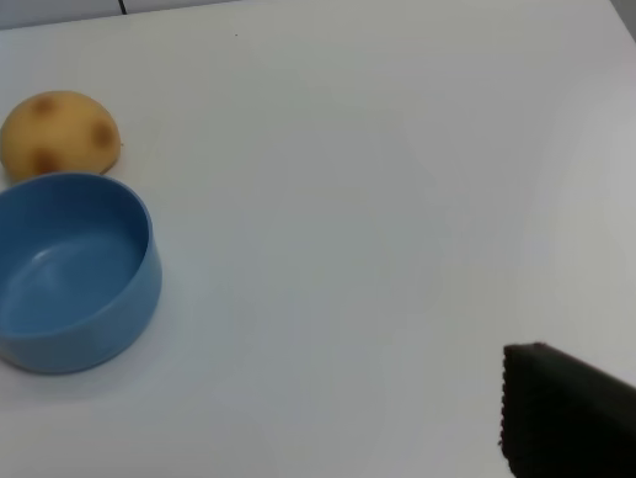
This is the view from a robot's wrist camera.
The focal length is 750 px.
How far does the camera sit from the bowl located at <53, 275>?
451 mm
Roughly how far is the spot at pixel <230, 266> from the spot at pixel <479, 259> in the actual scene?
152 mm
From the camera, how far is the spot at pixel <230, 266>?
463 mm
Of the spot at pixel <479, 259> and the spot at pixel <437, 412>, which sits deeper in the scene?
the spot at pixel <479, 259>
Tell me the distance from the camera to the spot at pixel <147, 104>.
567 mm
